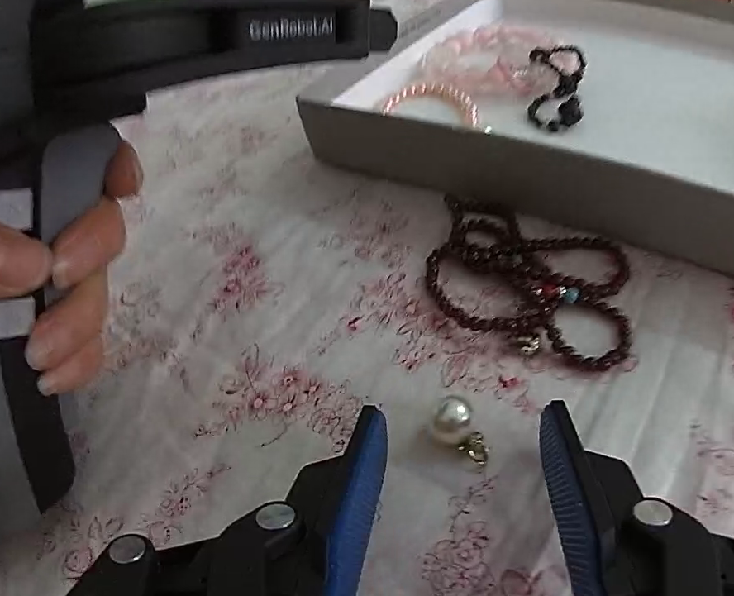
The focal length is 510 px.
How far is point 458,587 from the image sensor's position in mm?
106

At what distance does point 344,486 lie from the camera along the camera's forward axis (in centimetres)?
9.1

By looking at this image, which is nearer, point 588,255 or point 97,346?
point 97,346

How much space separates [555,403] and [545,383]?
0.088 ft

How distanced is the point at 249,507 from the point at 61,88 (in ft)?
0.374

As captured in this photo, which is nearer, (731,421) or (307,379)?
(731,421)

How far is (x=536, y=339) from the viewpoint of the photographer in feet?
0.461

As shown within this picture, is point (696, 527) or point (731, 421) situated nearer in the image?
point (696, 527)

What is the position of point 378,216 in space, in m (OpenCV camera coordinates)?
(0.004, -0.032, 0.198)

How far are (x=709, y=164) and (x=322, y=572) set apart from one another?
0.202 meters

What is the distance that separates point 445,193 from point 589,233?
5.9cm

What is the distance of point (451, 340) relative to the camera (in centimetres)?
15.2

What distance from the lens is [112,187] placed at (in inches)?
4.85

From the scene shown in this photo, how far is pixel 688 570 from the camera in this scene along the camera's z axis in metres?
0.055

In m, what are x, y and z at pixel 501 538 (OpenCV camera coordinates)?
(0.030, 0.058, 0.110)

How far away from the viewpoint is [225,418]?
155 mm

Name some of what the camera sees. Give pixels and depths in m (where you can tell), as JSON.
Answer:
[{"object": "grey tray", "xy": [631, 175], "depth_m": 0.133}, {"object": "pearl earring", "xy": [454, 419], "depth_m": 0.126}, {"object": "dark red bead necklace", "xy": [532, 283]}]

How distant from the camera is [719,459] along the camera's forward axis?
103mm
